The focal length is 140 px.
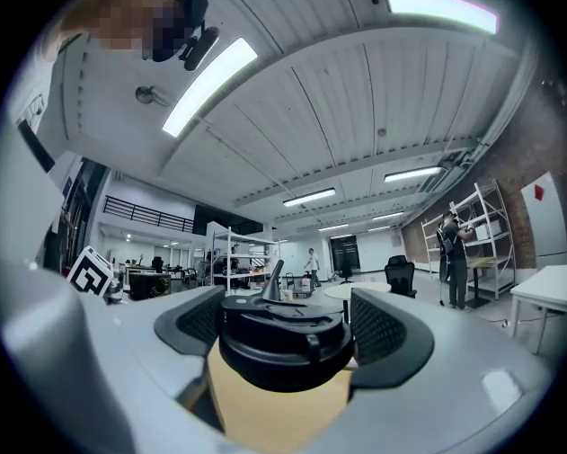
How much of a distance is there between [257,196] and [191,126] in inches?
79.43

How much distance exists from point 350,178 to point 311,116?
176.2 centimetres

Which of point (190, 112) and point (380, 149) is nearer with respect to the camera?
point (190, 112)

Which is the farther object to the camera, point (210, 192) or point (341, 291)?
point (210, 192)

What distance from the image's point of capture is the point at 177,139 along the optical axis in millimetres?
1420

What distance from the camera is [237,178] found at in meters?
2.54

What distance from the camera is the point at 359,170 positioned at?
2061 mm

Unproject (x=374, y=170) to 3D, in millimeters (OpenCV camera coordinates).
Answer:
(1861, -1163, 2336)

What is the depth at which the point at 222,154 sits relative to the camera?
1.87 metres

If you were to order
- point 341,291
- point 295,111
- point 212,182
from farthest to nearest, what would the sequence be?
1. point 212,182
2. point 341,291
3. point 295,111

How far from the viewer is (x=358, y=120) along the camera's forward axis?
4.382 feet

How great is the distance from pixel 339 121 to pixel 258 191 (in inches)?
87.17

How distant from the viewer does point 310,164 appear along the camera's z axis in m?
2.23

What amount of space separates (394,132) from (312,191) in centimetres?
207.4

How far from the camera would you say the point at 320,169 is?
2.38 m

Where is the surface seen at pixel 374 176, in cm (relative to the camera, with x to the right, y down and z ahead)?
(201.7, -112.0, 255.9)

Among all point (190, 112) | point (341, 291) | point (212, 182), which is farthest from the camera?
point (212, 182)

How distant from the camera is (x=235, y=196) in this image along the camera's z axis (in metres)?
3.24

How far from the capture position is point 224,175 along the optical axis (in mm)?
2401

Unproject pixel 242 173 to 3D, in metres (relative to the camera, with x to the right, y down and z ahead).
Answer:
(-0.777, -1.006, 2.377)

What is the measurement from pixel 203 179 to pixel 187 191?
0.43m

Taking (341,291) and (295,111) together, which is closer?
(295,111)

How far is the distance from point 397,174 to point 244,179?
2872mm
